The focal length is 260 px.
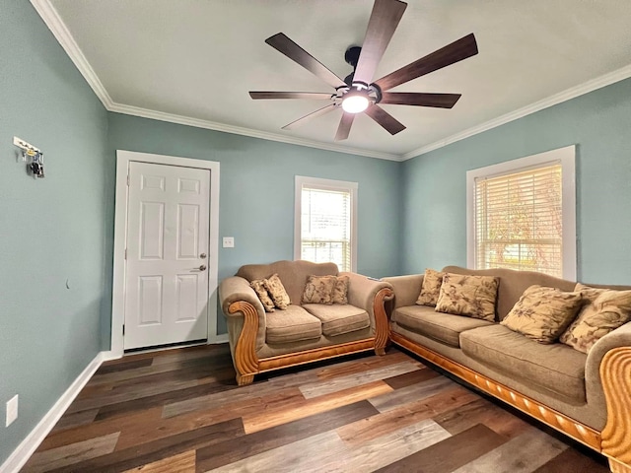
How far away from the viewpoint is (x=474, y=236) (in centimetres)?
325

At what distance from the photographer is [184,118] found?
3.01 metres

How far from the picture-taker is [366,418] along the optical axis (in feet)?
5.94

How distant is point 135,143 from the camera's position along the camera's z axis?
112 inches

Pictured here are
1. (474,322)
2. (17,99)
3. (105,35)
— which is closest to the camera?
(17,99)

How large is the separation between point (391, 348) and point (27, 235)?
3258mm

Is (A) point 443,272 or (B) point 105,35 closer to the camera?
(B) point 105,35

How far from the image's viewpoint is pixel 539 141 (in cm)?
263

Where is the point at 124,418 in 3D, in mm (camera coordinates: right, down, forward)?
(-1320, 1259, 1793)

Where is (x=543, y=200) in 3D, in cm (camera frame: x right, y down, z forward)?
(234, -37, 265)

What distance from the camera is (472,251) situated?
324 centimetres

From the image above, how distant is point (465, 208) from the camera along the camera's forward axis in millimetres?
3340

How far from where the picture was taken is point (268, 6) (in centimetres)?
156

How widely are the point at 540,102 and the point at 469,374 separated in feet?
8.82

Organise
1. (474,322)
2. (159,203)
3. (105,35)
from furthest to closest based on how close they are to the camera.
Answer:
(159,203) → (474,322) → (105,35)

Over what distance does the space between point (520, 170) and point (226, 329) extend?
12.6 feet

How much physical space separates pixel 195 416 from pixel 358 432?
113 centimetres

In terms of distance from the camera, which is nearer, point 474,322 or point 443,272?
point 474,322

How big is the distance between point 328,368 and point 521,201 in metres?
2.72

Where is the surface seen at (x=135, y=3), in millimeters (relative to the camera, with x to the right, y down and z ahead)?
(-1082, -1402, 1558)

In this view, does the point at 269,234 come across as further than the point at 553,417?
Yes

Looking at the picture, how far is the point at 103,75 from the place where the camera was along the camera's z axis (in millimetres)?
2242

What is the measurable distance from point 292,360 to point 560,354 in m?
2.00
